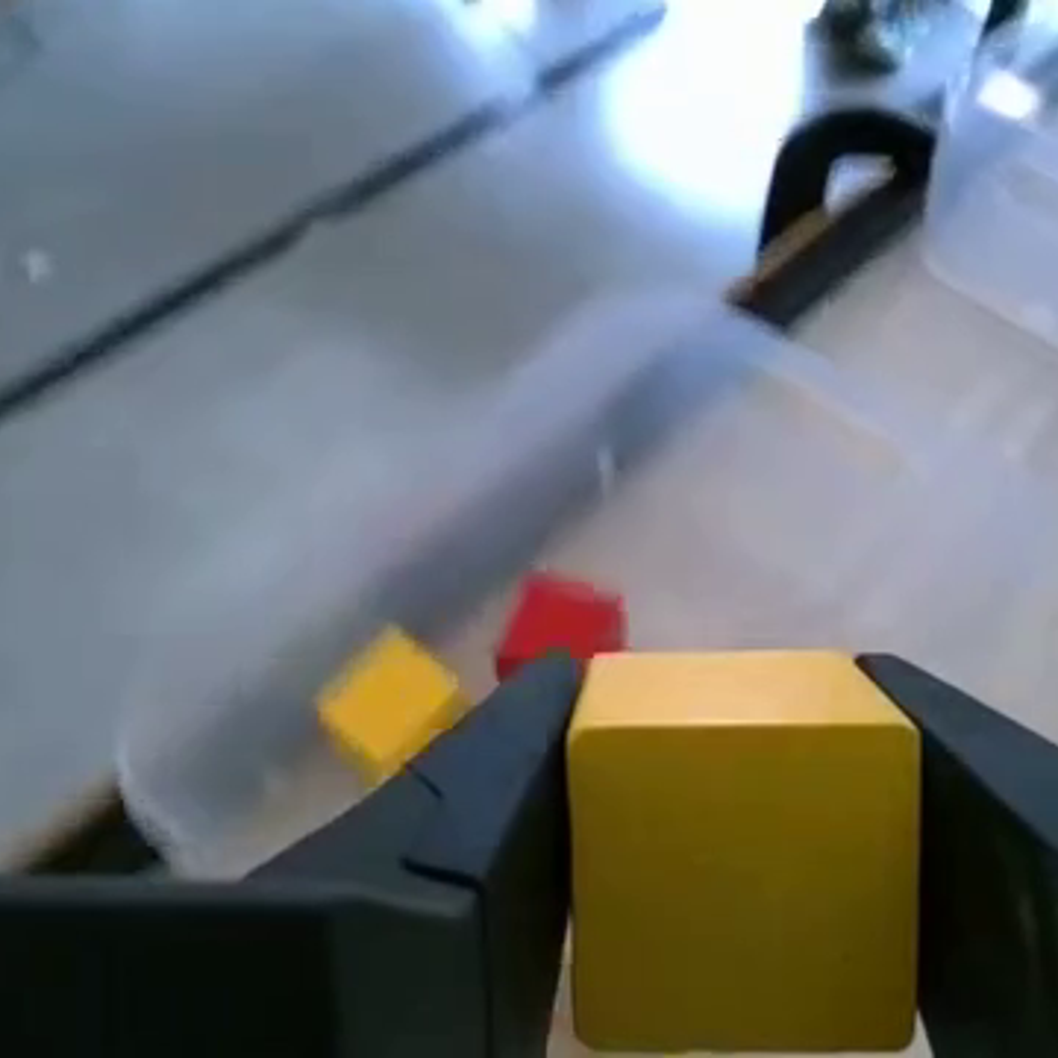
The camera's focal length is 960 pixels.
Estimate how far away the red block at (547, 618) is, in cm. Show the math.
Real span: about 3.2 cm
Edges: (505, 629), (621, 599)
Span in pixels = sqrt((621 - 505)^2 + (629 - 599)^2) = 120 px
Distance = focal length * real span / span in pixels = 960 * 3.2 / 120 = 25.6 cm
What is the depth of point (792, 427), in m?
0.35
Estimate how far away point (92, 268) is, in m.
1.70
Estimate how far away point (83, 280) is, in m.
1.68
